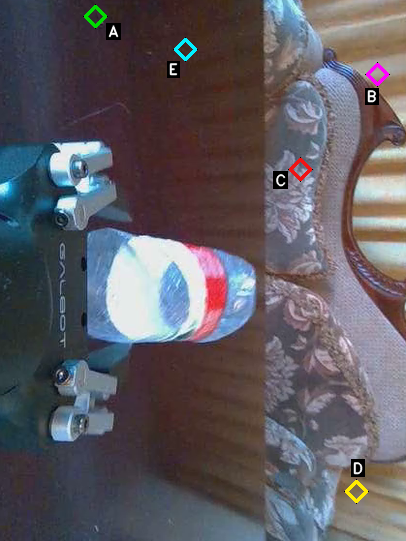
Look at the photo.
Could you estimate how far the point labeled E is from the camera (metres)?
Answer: 0.31 m
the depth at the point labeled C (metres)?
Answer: 1.31 m
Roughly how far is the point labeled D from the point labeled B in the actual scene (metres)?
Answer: 2.36 m
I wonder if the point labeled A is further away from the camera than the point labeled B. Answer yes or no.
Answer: no
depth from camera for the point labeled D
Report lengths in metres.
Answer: 2.32 m
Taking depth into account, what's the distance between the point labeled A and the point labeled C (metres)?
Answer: 1.17 m
